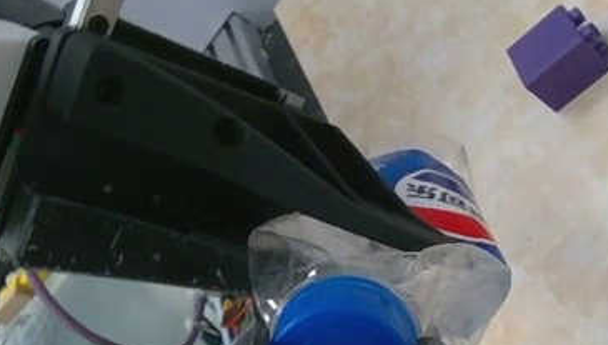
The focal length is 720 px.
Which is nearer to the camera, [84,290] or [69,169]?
[69,169]

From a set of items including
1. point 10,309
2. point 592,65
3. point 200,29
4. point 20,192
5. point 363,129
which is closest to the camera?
point 20,192

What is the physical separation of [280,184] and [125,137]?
0.139 ft

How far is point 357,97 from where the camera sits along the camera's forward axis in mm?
552

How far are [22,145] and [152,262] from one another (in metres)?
0.044

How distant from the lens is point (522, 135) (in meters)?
0.411

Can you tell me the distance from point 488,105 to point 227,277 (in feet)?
0.917

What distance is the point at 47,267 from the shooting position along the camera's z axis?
0.631 ft

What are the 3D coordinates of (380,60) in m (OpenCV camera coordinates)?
(0.058, -0.082, 0.547)

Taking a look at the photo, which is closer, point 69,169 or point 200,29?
point 69,169

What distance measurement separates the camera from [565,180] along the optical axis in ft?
1.230

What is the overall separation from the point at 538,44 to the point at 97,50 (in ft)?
0.882

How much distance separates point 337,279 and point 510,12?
14.03 inches

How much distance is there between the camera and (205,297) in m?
0.596

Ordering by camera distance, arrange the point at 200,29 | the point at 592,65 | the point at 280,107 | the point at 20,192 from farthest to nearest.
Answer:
the point at 200,29, the point at 592,65, the point at 280,107, the point at 20,192

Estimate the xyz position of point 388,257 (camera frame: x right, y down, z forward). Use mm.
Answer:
(24, 24, 197)

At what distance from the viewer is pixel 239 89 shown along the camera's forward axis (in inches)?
9.36

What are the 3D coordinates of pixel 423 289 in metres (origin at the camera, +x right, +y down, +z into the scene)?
(0.032, 0.031, 0.190)

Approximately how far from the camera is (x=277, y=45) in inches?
28.03

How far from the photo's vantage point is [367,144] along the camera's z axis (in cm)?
52.0

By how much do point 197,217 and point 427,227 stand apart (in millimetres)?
71

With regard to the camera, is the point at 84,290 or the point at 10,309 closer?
the point at 84,290

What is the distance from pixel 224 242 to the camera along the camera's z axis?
210 millimetres
